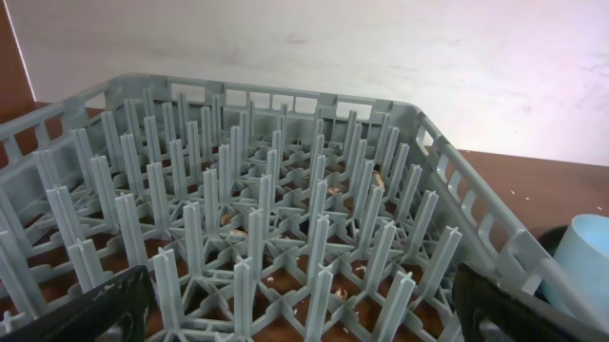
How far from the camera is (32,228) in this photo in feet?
1.005

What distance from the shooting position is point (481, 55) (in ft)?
1.798

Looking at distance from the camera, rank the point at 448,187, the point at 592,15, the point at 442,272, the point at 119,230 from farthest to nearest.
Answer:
the point at 592,15, the point at 448,187, the point at 119,230, the point at 442,272

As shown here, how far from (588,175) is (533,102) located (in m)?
0.182

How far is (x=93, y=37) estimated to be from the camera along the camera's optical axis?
0.552 m

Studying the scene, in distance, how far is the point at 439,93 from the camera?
584 mm

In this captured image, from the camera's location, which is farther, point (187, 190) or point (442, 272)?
point (187, 190)

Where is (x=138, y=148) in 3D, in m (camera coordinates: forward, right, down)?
(0.458, -0.249, -0.034)

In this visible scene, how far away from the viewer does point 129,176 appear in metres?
0.360

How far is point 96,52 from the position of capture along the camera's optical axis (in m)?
0.565

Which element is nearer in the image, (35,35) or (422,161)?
(422,161)

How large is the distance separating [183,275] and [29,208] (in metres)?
0.196

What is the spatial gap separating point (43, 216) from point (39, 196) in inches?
1.03

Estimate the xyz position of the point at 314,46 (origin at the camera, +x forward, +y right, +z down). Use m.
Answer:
(0.551, 0.016, -0.225)

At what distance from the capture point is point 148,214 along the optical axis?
13.68 inches

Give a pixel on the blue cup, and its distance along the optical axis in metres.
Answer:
[585, 256], 0.263 metres

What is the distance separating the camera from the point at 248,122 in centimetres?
52.2

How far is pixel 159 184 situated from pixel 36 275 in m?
0.122
